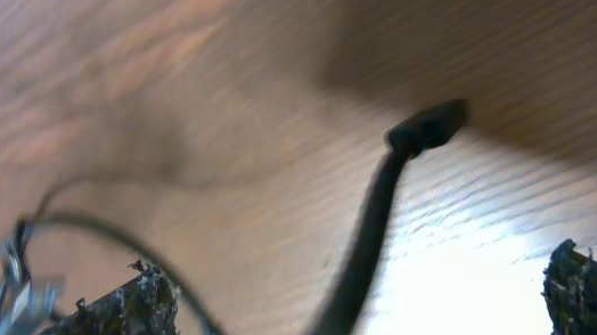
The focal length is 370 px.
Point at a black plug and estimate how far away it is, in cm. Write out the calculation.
Location: (425, 131)
Endpoints: (391, 146), (466, 113)
Size in the image = √((466 − 391)² + (146 − 113)²) = 82 px
True size ≈ 3.5 cm
Depth = focal length × true size / size in the image = 370 × 3.5 / 82 = 15.8 cm
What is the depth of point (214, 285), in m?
0.207
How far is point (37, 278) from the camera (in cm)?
25.5
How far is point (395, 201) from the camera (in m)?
0.168
